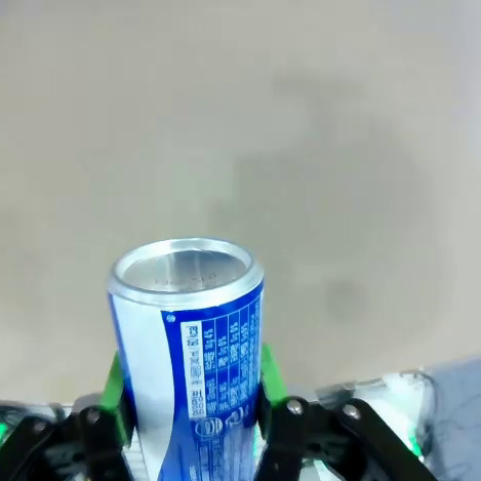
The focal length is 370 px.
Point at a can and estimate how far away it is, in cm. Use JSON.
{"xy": [186, 296], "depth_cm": 9.6}
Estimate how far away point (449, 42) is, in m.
0.265
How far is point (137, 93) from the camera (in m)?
0.316
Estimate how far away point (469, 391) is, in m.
1.370
